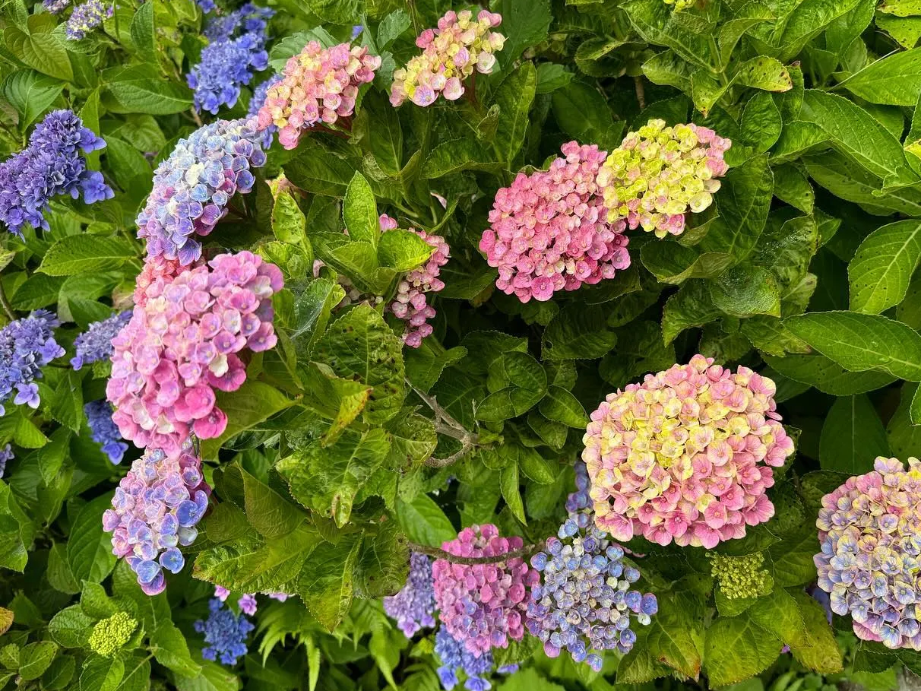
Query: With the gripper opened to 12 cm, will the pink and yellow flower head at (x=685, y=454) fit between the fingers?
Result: no
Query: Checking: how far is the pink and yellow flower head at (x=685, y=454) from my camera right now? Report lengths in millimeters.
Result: 753 mm
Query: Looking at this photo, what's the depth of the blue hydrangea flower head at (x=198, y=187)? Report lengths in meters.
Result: 0.797 m
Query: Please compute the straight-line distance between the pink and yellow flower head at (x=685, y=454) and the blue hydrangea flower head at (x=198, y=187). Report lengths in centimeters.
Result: 44.6 cm
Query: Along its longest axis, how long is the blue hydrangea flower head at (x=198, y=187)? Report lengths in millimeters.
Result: 137 mm
